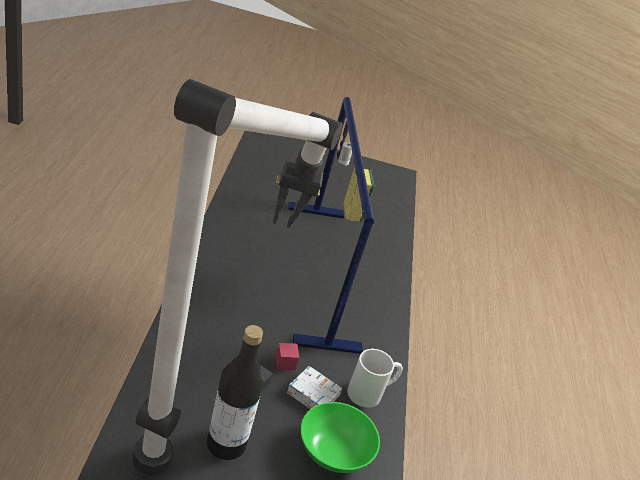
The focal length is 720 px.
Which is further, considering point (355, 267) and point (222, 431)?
point (355, 267)

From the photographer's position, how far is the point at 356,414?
1.445m

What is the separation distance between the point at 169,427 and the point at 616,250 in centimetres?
346.3

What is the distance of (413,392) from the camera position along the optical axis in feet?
9.351

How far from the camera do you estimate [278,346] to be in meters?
1.558

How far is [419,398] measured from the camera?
283.2cm

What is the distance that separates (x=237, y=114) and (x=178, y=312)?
1.044 ft

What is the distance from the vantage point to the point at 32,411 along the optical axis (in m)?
2.385

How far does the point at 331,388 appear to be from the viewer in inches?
59.20

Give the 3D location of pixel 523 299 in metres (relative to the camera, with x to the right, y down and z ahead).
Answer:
(0.990, 0.289, 3.507)

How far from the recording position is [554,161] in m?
4.788

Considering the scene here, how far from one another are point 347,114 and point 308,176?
451mm

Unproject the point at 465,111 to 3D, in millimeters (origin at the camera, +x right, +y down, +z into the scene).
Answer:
(1027, -907, 5092)

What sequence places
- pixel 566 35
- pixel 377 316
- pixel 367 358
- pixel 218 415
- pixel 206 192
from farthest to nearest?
pixel 566 35 > pixel 377 316 > pixel 367 358 > pixel 218 415 > pixel 206 192

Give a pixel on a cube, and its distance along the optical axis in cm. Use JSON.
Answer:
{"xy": [287, 356], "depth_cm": 152.9}

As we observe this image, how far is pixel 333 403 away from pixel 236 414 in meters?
0.249

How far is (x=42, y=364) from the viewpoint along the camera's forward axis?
8.348 ft

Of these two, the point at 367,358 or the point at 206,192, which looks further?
the point at 367,358

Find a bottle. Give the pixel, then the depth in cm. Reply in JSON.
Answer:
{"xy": [237, 400], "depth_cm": 124.1}
